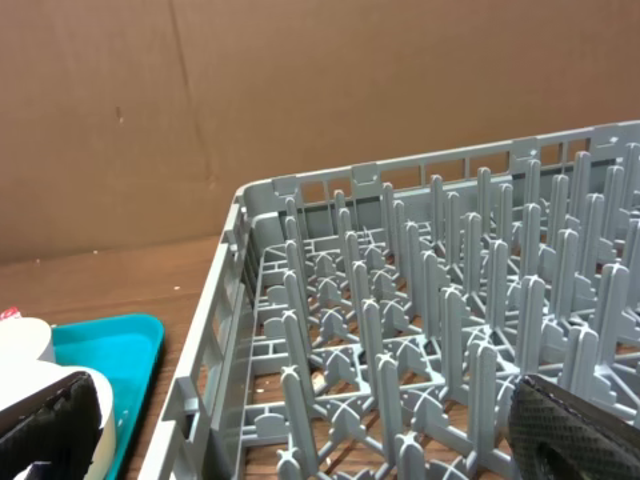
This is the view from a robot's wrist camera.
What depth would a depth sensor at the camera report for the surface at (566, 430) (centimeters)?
7.7
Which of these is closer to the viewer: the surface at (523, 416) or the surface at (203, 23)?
surface at (523, 416)
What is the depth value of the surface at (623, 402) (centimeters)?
29.5
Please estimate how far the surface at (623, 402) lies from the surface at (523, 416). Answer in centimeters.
26.9
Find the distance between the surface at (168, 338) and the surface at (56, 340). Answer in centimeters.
12.3
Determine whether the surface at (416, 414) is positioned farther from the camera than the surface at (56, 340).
no
